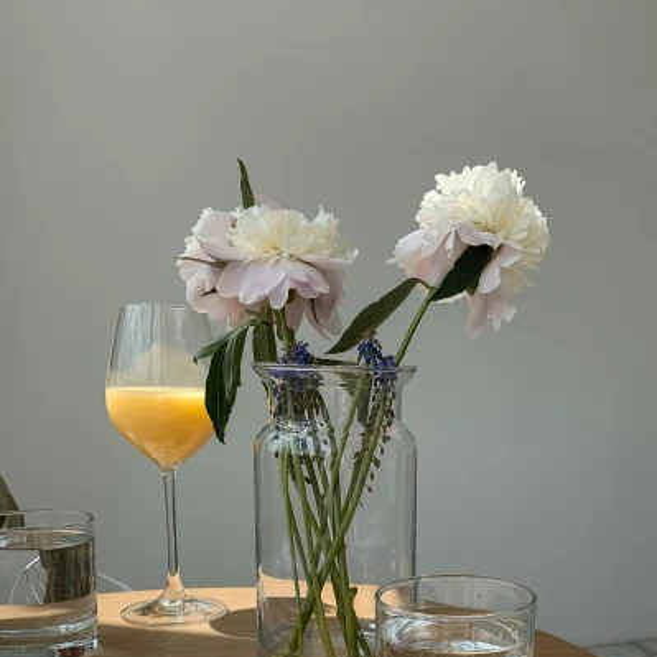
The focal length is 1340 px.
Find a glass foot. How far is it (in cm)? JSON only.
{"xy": [173, 611], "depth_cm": 91.8}
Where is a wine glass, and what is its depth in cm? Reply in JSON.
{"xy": [162, 425], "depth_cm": 91.5}
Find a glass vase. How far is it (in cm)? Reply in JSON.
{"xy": [330, 526], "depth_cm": 72.0}
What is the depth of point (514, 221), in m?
0.671
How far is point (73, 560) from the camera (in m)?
0.789
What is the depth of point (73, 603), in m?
0.802
